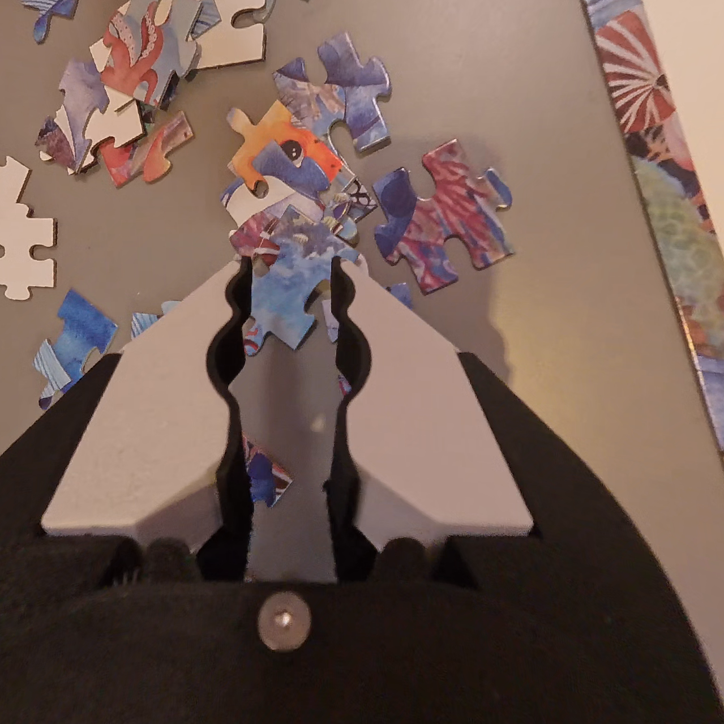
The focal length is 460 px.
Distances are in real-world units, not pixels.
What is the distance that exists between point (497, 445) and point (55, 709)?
0.066 m

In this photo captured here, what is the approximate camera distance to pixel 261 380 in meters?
0.190

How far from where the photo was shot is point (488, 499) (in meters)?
0.073

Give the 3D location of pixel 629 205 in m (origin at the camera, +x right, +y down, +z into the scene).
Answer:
(0.084, -0.053, 0.159)

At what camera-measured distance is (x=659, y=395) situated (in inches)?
6.55

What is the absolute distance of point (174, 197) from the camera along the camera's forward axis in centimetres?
18.5

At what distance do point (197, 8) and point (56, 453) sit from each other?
0.190 m

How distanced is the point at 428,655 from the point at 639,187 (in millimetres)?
158

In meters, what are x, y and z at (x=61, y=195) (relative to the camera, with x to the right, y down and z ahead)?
(-0.149, -0.082, 0.194)

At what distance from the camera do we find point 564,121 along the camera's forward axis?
15.7cm

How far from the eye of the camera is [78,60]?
7.13 inches

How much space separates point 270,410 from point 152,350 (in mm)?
105

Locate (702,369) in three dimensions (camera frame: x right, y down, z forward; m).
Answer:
(0.102, 0.000, 0.163)

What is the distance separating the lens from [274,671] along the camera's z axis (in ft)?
0.161

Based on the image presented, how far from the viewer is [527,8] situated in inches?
6.02

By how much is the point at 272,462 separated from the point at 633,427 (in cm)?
12.9

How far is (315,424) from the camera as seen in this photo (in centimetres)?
18.8

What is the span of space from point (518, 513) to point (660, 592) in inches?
0.66
